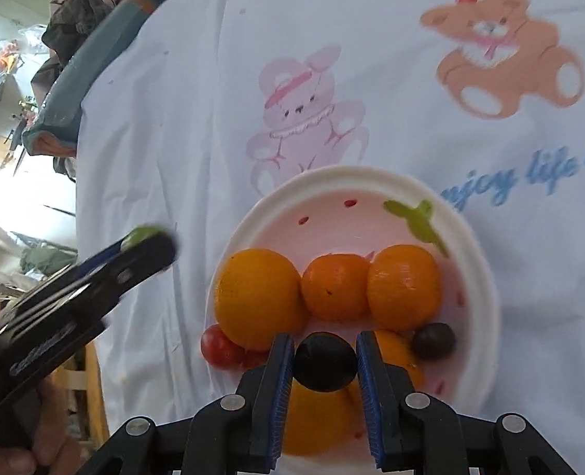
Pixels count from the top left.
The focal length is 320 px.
The scene depth at the dark grape seen at 326,363 is one hundred nine millimetres.
The white cartoon-print cloth seen at 571,279 lies at a distance from point 111,112 of about five hundred fifty-one millimetres.
Between point 236,10 and the dark grape seen at 326,363, the distance is four hundred sixty millimetres.
